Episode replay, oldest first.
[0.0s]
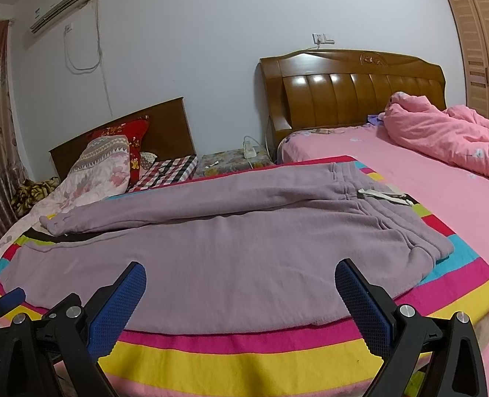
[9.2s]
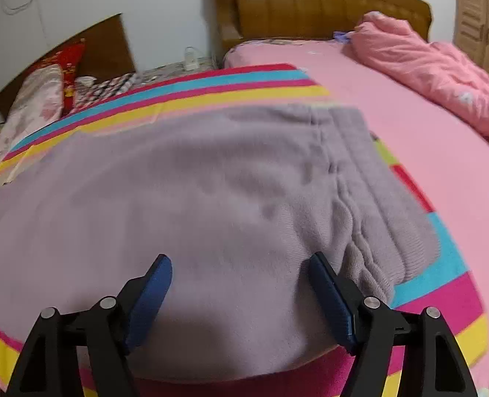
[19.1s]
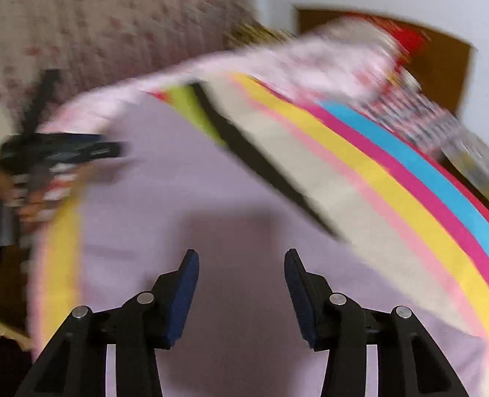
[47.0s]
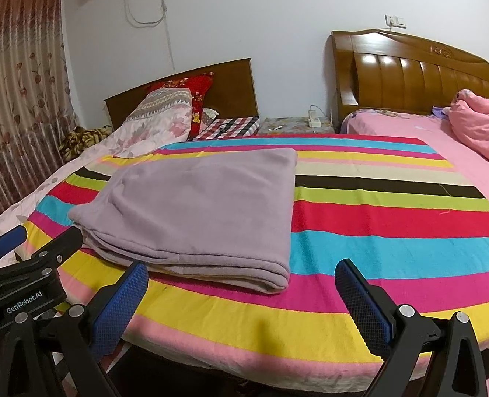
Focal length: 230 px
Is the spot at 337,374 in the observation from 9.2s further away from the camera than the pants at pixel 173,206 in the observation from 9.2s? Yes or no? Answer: No.
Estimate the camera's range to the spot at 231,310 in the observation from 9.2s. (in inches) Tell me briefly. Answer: Its depth is about 4.4 inches.
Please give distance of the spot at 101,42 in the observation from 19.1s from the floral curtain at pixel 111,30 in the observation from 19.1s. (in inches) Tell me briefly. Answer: 5.0 inches or so.
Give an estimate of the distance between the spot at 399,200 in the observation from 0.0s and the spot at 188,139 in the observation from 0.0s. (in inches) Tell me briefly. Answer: I get 62.1 inches.
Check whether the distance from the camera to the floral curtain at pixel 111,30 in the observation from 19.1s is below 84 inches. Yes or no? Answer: Yes.
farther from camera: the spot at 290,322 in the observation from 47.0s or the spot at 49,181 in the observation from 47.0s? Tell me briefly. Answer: The spot at 49,181 in the observation from 47.0s, it's more distant.
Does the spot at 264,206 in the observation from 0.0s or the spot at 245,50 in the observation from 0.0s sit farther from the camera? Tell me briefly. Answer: The spot at 245,50 in the observation from 0.0s, it's more distant.
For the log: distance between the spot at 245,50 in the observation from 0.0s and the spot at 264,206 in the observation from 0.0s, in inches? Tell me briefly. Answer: Looks like 59.2 inches.
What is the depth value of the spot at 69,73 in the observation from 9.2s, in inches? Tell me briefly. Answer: About 36.2 inches.
